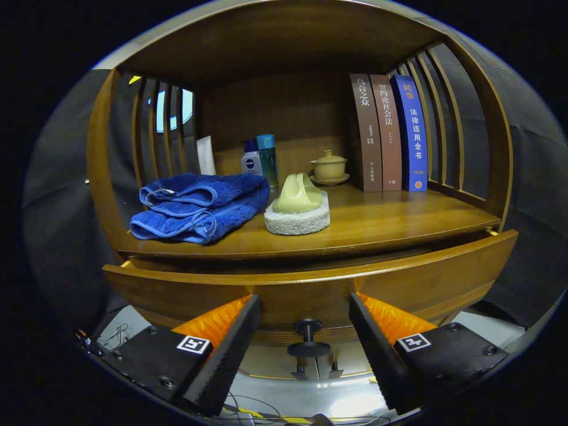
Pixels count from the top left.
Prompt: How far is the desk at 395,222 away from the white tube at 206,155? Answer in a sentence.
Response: Measured in 3D, the distance from the desk at 395,222 to the white tube at 206,155 is 405 mm.

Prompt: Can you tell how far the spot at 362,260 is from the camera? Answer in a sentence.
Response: Along the camera's viewing axis, the spot at 362,260 is 157 mm out.

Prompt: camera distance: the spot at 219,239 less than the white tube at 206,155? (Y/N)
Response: Y

